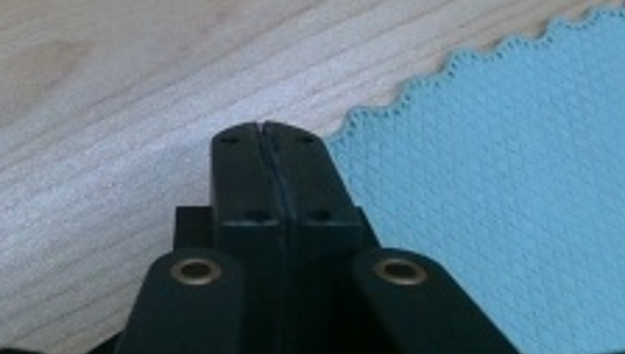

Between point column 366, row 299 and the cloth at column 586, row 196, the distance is 8.3 centimeters.
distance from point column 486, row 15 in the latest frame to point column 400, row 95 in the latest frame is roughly 3.3 centimeters
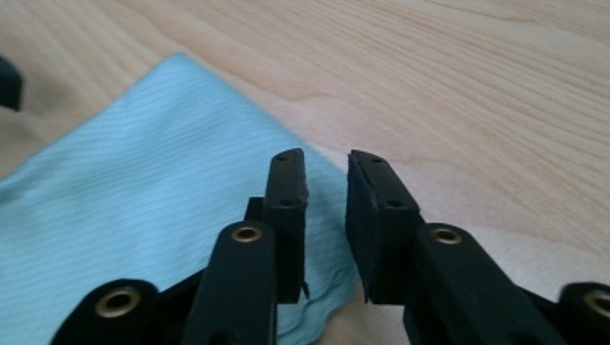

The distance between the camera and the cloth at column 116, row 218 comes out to 12.7 centimeters.
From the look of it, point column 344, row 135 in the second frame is 14.3 centimeters from the camera.
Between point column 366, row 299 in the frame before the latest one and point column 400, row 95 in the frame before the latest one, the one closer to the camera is point column 366, row 299 in the frame before the latest one.
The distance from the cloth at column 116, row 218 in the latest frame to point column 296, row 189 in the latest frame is 8.5 centimeters.
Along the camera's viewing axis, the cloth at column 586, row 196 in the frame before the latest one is 13.6 centimeters out.
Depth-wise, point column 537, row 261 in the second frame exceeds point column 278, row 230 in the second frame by 4.2 centimeters.
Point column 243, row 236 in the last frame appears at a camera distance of 6.9 centimeters.
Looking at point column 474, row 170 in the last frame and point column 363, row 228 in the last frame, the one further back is point column 474, row 170 in the last frame.
